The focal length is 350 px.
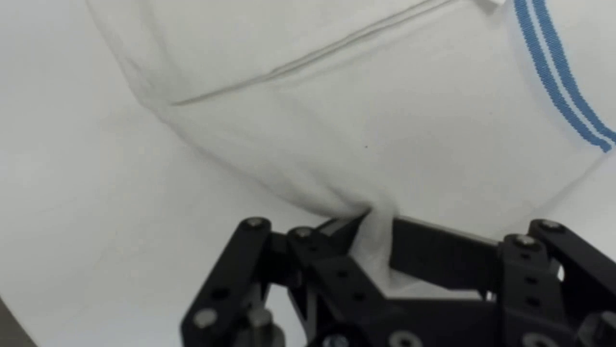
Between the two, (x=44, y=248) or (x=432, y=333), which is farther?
(x=44, y=248)

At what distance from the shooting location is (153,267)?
0.221 metres

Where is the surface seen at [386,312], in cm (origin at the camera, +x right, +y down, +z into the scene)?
(1.8, 3.2, 8.2)

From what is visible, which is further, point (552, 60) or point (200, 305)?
point (552, 60)

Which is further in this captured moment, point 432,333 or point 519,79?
point 519,79

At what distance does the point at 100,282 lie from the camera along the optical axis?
0.217 m

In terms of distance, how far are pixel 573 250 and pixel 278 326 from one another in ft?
0.318

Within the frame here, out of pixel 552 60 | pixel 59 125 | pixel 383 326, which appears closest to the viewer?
pixel 383 326

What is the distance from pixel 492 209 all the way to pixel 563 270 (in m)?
0.132

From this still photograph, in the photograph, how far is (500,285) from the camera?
97 millimetres

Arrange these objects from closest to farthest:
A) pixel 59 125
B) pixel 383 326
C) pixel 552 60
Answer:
pixel 383 326 < pixel 59 125 < pixel 552 60

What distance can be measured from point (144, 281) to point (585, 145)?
304mm

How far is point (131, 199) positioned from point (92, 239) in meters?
0.033

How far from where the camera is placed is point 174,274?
22.3 centimetres

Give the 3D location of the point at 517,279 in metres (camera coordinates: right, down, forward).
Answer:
(0.056, 0.028, 0.095)

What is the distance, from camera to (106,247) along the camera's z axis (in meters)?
0.215

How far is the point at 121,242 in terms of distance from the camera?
0.216 m

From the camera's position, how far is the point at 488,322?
0.081 m

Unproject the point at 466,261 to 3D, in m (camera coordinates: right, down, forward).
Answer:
(0.046, 0.025, 0.103)

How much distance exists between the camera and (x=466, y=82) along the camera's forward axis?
0.726 feet

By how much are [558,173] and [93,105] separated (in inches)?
11.79

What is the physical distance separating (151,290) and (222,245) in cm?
5.2

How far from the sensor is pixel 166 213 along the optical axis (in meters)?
0.218
